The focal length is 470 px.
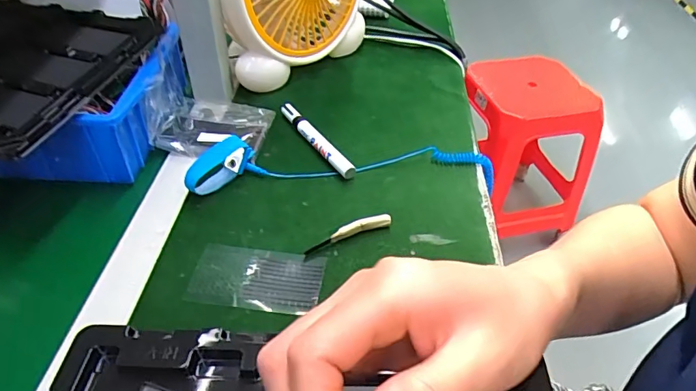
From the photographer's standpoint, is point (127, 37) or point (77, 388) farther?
point (127, 37)

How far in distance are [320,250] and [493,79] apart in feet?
3.062

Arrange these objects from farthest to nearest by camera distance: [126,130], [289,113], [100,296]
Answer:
1. [289,113]
2. [126,130]
3. [100,296]

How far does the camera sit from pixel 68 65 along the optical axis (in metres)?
0.440

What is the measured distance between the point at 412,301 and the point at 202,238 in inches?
11.75

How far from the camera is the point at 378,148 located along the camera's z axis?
0.523 m

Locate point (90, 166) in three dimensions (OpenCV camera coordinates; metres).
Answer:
(-0.251, -0.028, 0.462)

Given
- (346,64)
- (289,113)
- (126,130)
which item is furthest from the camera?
(346,64)

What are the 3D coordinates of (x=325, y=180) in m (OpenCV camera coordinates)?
(-0.023, -0.016, 0.491)

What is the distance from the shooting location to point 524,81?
1.203 metres

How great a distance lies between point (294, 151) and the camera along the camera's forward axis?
0.521 m

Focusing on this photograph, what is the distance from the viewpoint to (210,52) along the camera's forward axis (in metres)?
0.547

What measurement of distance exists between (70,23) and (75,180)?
0.534ft

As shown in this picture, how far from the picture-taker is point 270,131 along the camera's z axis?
0.537 meters

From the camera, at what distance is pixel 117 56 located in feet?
1.486

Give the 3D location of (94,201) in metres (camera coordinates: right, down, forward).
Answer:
(-0.256, 0.006, 0.477)

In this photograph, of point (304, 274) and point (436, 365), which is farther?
point (304, 274)

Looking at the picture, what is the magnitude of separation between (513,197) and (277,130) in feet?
4.147

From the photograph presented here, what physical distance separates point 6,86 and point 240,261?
10.15 inches

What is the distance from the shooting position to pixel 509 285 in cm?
19.0

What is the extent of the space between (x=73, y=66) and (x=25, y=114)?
7.1cm

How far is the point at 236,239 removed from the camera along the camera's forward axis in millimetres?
428
